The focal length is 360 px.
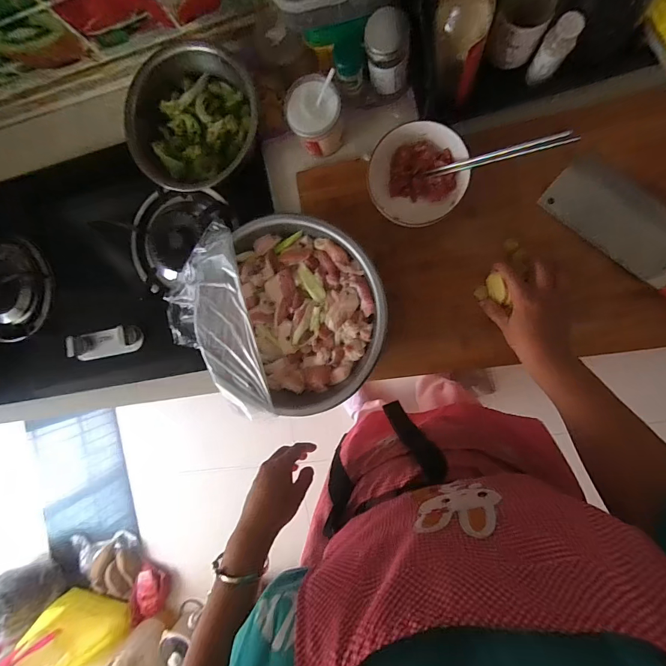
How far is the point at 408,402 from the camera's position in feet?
4.478

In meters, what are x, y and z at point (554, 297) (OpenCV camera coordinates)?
(0.306, -0.048, 0.499)

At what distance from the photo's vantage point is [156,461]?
5.632 feet

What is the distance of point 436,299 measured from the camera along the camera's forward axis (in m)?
0.592

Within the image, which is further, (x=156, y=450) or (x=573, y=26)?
(x=156, y=450)

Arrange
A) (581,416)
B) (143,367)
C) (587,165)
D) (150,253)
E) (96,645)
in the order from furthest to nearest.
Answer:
(96,645) → (143,367) → (150,253) → (587,165) → (581,416)

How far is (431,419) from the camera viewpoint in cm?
62.7

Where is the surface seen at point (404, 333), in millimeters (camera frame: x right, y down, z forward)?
(120, 2, 608)

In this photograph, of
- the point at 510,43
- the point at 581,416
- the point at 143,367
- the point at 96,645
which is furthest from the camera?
the point at 96,645

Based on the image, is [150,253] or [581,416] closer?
[581,416]

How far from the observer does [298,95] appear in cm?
52.8

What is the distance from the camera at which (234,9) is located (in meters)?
0.583

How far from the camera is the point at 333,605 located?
224 mm

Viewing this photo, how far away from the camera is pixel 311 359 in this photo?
59.2cm

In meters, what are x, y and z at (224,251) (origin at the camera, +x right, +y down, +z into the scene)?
(-0.167, -0.125, 0.557)

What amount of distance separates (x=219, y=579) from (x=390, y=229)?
53.6 cm

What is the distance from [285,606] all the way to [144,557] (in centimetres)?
185.1

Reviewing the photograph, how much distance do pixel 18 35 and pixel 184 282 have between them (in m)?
0.431

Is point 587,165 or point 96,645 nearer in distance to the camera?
point 587,165

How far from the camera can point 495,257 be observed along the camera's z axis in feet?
1.845

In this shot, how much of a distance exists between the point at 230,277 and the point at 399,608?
0.472 metres

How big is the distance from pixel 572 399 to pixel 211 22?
0.778 meters

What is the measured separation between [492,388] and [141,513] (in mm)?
1649
